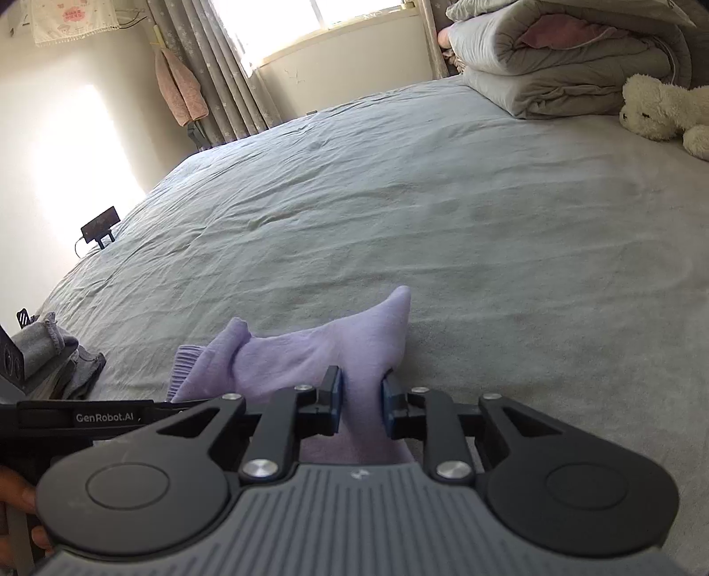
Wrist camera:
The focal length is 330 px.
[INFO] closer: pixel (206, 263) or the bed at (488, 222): bed at (488, 222)
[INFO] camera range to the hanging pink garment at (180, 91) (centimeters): 188.6
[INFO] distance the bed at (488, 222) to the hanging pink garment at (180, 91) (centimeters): 261.5
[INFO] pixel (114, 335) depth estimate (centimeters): 38.4
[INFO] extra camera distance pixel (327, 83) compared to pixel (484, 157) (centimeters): 167.7
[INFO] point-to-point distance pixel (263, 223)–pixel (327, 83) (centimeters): 217.5
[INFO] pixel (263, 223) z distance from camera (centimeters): 47.7
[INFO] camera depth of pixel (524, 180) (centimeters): 33.4
